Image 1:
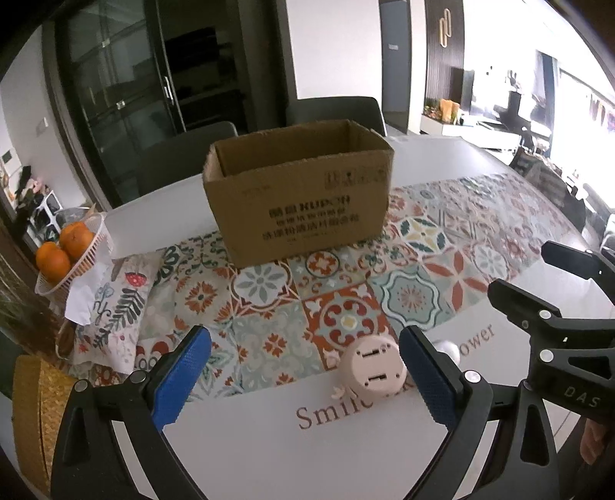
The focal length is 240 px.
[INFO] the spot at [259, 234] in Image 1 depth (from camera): 30.4 centimeters
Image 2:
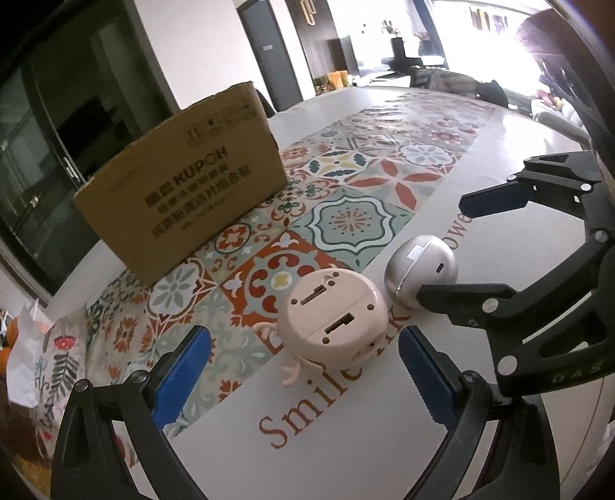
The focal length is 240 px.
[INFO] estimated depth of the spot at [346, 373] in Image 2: 14.3 centimeters
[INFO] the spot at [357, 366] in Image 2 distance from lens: 14.4 centimeters
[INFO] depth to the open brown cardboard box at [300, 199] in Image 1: 27.8 centimeters
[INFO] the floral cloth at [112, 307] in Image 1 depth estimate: 24.4 centimeters
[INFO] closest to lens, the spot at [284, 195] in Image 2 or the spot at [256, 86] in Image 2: the spot at [284, 195] in Image 2
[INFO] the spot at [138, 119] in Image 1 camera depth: 102.1 centimeters
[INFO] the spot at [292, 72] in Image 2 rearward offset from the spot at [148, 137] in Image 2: 216.1 centimeters
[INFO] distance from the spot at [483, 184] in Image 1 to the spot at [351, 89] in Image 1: 119.7 centimeters
